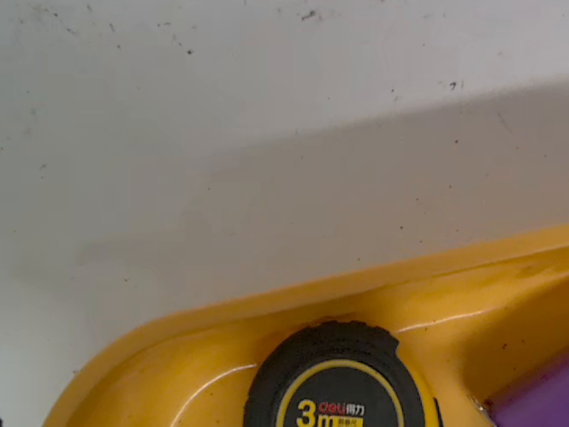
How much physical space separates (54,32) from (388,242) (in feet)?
0.459

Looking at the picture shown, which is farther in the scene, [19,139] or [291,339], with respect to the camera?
[19,139]

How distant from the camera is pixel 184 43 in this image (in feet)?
0.753

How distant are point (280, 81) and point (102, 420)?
126mm

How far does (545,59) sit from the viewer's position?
217 millimetres

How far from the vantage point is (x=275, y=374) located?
16.6 cm

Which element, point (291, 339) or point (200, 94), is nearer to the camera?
point (291, 339)

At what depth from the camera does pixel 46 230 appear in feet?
0.726

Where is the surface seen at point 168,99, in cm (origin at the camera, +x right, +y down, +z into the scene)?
(-4.0, -3.7, 22.6)

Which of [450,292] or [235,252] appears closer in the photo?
[450,292]

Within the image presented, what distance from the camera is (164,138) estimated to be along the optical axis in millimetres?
224

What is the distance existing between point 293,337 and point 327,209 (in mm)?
57

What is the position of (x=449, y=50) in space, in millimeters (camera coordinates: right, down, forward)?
(63, -56, 221)

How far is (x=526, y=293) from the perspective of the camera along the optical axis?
198mm

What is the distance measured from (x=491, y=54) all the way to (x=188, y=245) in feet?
0.430

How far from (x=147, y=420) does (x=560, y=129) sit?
0.179m

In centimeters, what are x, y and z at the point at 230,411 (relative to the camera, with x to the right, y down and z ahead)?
(-1.9, 6.6, 20.1)

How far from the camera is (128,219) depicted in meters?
0.219

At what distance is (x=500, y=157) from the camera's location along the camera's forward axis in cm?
21.2

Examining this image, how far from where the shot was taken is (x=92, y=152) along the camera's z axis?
22.5 cm
